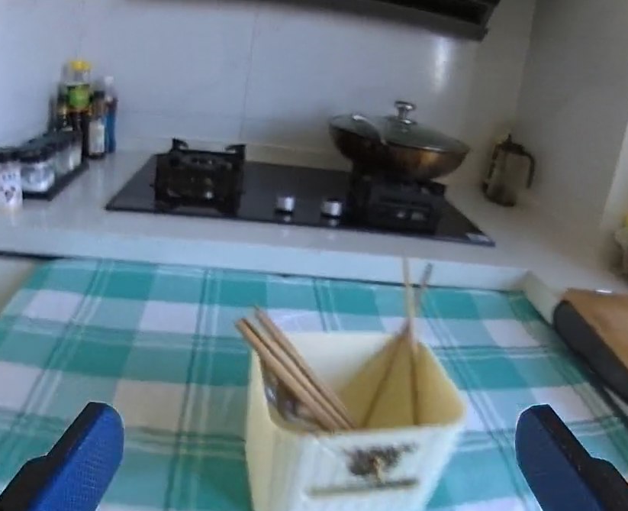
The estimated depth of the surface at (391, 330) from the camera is 67.2 centimetres.
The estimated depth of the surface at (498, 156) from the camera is 121.9 centimetres.
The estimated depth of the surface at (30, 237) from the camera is 68.9 centimetres.
